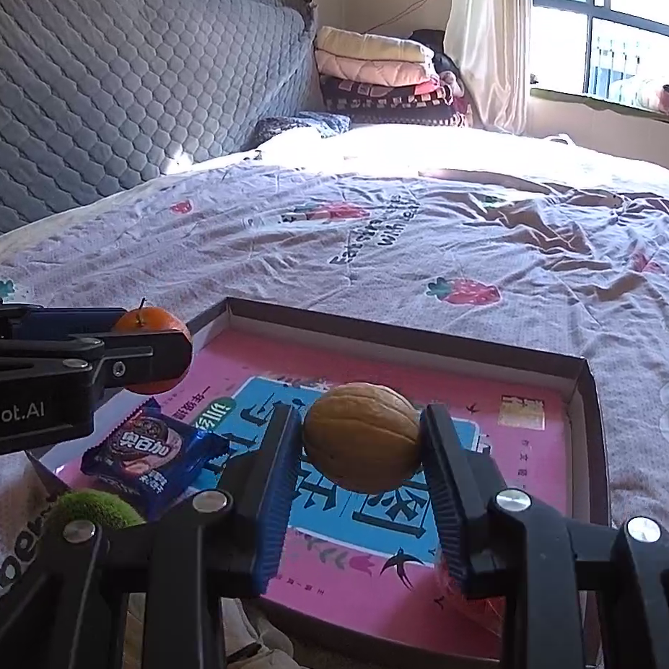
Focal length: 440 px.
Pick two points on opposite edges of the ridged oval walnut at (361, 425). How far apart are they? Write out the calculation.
Physical size ~ 3.0 cm
Endpoints: (361, 382), (361, 493)
Size in pixels = 493 - 382 = 111 px
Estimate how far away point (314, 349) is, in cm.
36.0
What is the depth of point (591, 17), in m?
2.549
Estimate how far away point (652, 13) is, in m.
2.343
